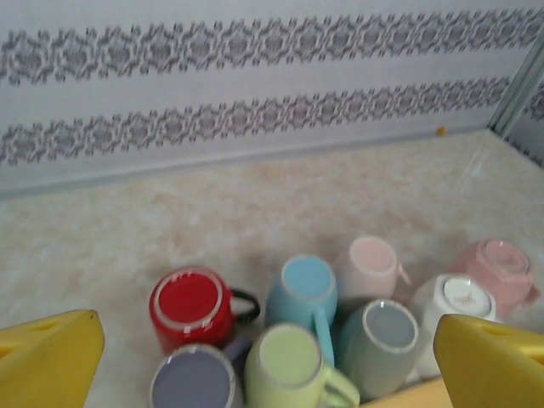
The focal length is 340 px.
Operator: Which one is less deep in the scene, the surface at (43, 131) or the surface at (429, 333)?
Robot: surface at (429, 333)
Operator: Which one is less deep in the scene, the surface at (61, 68) or the surface at (428, 132)?
Robot: surface at (61, 68)
Operator: Which one is less deep in the scene, the surface at (191, 329) or the surface at (306, 151)?
Robot: surface at (191, 329)
Operator: So how far is the surface at (61, 68) from the surface at (428, 132), in centimetres? Digits only.
Robot: 74.0
Operator: What's the camera depth reading for the surface at (14, 243), in centimetres? Digits only.
Robot: 48.6
Operator: Determine the distance from the surface at (14, 243) to the surface at (43, 131). (in centimetres) Digits only.
Robot: 18.2
Operator: What's the spatial distance between the surface at (306, 151) and the surface at (429, 333), in centimetres? Digits only.
Robot: 44.5
